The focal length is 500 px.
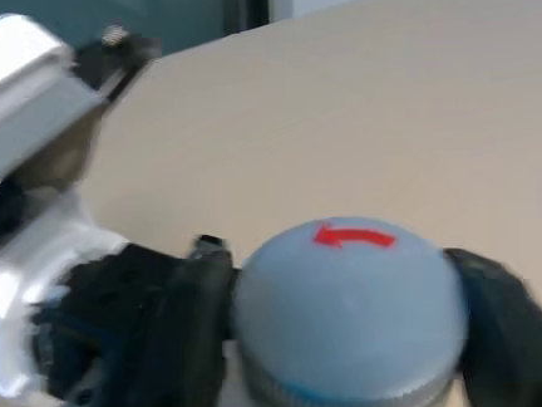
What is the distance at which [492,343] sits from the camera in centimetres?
9.0

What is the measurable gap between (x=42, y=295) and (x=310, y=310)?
10.7 cm

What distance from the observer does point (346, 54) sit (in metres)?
0.79

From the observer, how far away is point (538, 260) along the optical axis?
395mm

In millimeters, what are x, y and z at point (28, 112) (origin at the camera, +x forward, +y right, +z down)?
(130, -61, -23)

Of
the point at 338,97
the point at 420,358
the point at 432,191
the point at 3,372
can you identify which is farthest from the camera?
the point at 338,97

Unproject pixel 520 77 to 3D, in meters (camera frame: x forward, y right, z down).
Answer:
(0.681, 0.346, -0.175)

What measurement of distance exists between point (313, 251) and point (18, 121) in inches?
3.18

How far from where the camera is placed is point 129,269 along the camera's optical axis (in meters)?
0.17

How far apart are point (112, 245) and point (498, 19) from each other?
894 millimetres

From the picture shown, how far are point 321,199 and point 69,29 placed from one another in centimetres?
81.4

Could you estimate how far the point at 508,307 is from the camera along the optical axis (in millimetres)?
93

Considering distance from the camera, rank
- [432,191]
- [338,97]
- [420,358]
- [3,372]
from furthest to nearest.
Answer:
[338,97] > [432,191] > [3,372] > [420,358]

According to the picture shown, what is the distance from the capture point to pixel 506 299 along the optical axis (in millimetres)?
95

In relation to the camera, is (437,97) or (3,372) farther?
(437,97)

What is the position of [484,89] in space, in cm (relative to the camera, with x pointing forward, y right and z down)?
(65.6, 28.5, -15.1)

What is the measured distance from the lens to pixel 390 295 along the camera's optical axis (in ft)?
0.34

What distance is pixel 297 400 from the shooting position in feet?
0.31

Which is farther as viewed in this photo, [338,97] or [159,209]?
[338,97]

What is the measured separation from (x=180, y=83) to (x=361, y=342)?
679mm

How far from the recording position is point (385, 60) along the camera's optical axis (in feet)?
2.48

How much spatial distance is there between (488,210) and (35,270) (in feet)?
1.31

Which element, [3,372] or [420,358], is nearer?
[420,358]
